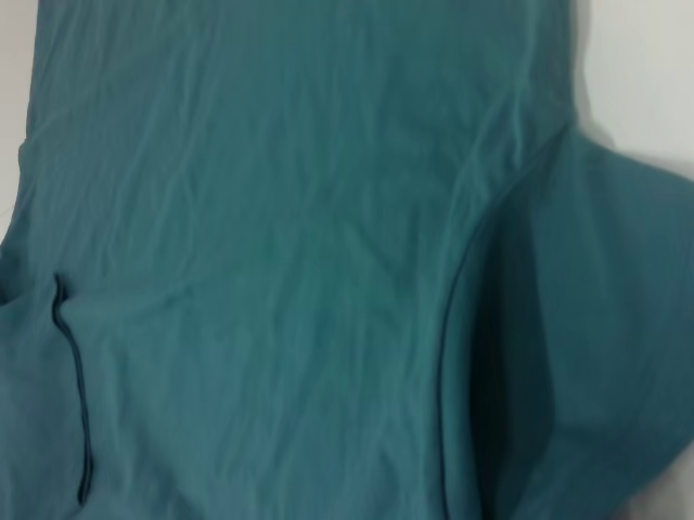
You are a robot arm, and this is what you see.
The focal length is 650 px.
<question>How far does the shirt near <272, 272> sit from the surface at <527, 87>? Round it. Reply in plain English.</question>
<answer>I'd say 16 cm.</answer>
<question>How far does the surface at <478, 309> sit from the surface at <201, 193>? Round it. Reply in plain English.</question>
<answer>I'd say 22 cm.</answer>
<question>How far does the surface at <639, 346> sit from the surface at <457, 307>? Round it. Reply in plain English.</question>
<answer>I'd say 7 cm.</answer>
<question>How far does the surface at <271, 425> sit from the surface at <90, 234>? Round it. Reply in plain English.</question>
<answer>I'd say 25 cm.</answer>
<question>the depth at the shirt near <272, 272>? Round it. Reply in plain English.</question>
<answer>Close to 34 cm.</answer>
